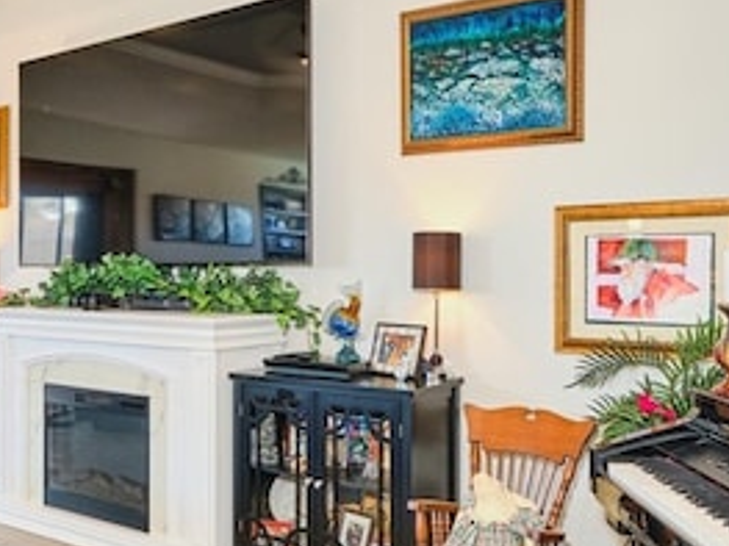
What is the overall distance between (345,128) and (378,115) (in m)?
0.17

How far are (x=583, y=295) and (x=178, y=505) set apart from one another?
1.80 m

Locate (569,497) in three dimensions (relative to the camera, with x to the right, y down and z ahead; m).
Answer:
(0.71, 0.78, 2.84)

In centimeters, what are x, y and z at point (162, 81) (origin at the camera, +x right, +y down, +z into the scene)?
(-94, -89, 370)

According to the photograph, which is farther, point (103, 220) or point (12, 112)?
point (12, 112)

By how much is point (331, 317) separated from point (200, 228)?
30.9 inches

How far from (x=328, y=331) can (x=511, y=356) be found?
0.76 metres

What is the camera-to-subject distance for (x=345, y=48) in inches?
134

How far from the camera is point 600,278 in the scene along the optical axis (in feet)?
9.29

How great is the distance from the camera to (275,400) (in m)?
3.08

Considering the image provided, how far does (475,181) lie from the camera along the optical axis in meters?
3.10

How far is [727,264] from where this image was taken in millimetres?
2155

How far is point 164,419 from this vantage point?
3.34m

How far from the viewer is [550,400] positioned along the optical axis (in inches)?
116

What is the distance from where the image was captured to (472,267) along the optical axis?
3.11m

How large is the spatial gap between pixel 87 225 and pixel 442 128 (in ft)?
6.38

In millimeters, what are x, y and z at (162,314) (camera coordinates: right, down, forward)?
(-866, 176, 3417)

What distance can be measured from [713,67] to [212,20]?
6.72 feet

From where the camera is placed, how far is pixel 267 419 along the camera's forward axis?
10.3 feet

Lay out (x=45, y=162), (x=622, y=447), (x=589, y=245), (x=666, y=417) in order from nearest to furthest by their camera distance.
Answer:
(x=622, y=447) → (x=666, y=417) → (x=589, y=245) → (x=45, y=162)

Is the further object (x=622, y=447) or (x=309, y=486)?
(x=309, y=486)

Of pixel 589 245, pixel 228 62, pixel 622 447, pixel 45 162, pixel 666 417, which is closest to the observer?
pixel 622 447

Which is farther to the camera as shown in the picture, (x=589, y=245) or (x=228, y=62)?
(x=228, y=62)
